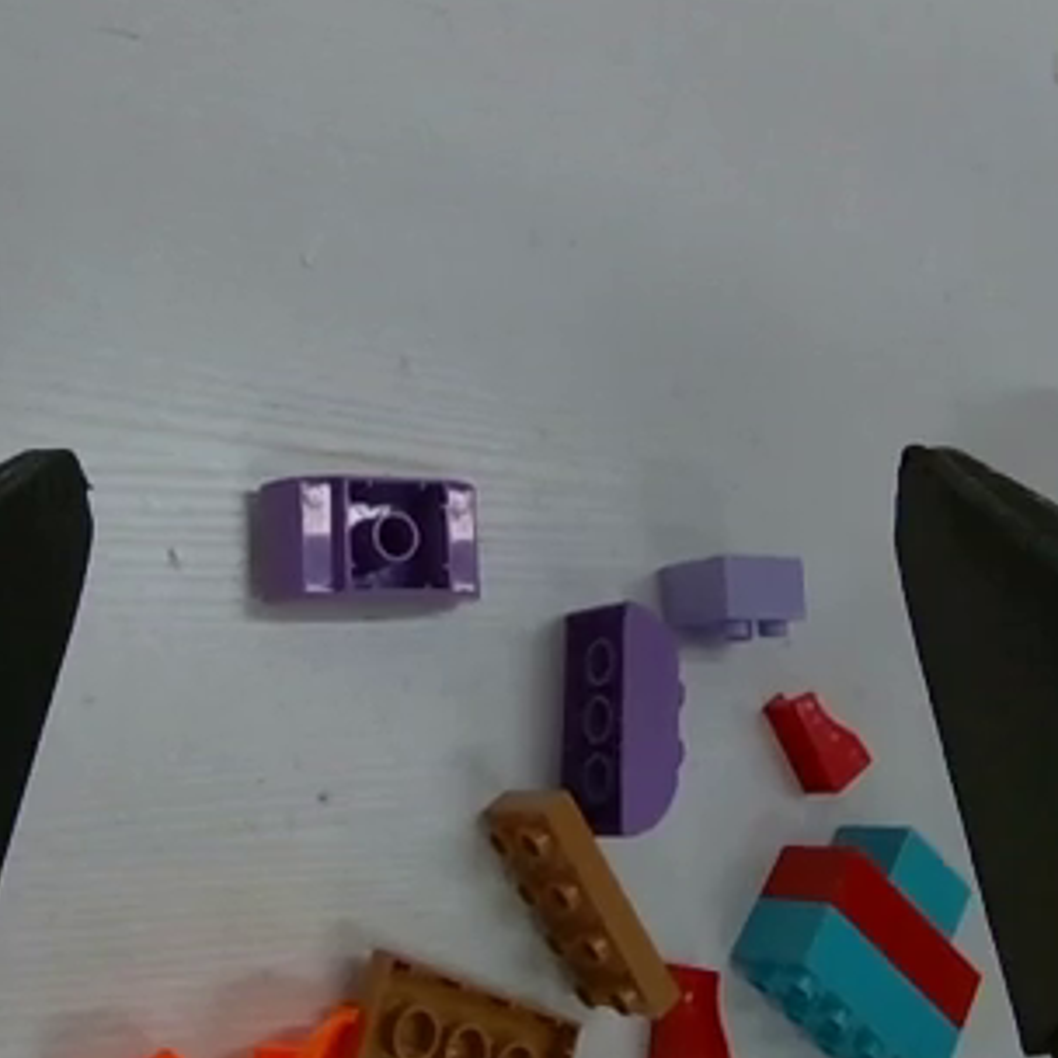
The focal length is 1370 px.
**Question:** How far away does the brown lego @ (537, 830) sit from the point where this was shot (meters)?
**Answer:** 0.356 m.

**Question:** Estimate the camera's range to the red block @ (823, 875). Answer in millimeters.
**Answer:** 403 mm.

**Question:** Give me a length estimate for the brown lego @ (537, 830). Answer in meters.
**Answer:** 0.064 m.

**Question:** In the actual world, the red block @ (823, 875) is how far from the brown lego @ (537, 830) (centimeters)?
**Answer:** 10.2 cm.

